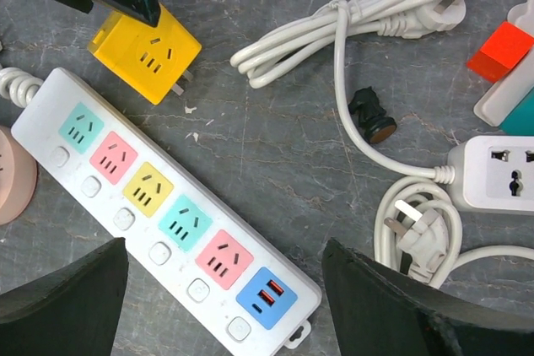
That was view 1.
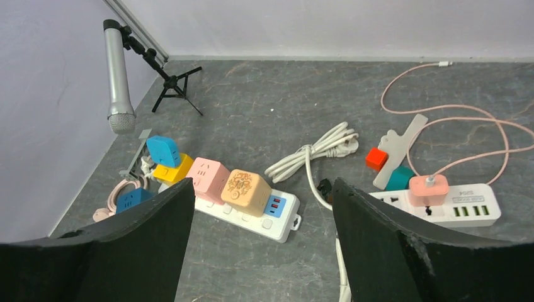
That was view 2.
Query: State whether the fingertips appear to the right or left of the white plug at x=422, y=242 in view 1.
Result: left
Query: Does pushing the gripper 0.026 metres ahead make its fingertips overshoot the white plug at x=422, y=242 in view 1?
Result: No.
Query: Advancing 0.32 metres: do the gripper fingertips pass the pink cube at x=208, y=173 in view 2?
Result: Yes.
